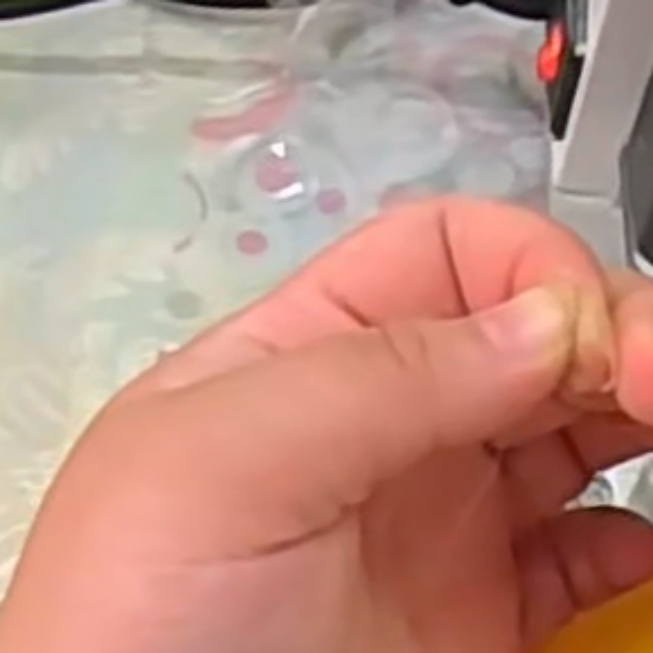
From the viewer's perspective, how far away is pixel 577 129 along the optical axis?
1.132 ft

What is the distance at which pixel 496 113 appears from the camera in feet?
1.32

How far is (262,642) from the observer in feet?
0.59

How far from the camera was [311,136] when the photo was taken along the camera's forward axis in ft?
1.29

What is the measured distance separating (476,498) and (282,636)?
58 mm

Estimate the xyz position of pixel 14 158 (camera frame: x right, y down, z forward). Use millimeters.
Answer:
(-82, -44, 391)

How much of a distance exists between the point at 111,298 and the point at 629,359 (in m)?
0.20

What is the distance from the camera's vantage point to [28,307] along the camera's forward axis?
36.7cm

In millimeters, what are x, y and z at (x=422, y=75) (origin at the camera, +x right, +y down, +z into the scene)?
(25, -67, 406)

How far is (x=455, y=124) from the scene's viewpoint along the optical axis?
0.40 metres

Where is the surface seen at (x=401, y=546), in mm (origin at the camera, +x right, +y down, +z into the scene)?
(11, 33, 223)

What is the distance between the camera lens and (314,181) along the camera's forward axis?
1.277 feet

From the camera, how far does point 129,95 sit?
0.41 m

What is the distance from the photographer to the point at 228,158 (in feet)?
1.29

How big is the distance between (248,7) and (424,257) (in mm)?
219
